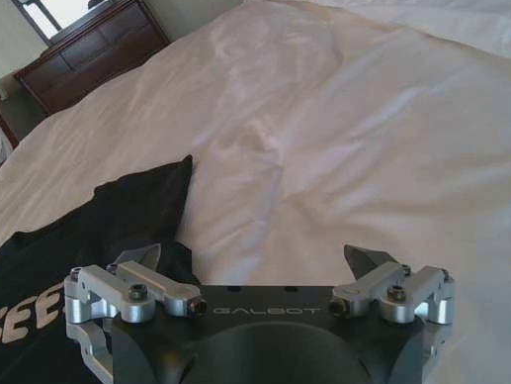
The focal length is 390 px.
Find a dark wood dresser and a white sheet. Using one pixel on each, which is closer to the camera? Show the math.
Dark wood dresser: pixel (124, 36), depth ~ 297.1 cm
White sheet: pixel (334, 126), depth ~ 42.1 cm
Compare the depths: 42.1 < 297.1
Closer: white sheet
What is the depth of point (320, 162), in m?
0.39
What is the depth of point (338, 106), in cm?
44.4
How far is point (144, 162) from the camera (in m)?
0.64
